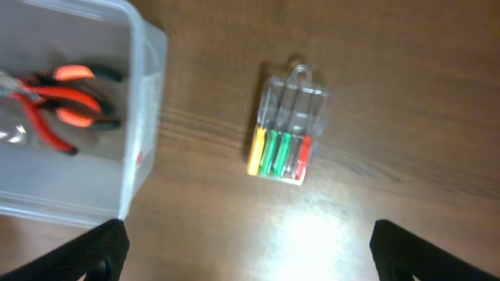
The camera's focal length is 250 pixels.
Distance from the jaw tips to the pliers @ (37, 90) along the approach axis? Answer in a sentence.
In the pointing direction, the distance still to close between the jaws and the pliers @ (37, 90) is 7.3 inches.
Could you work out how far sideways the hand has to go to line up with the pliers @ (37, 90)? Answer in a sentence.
Laterally, the pliers @ (37, 90) lies away from the gripper tips by 8.7 inches to the left.
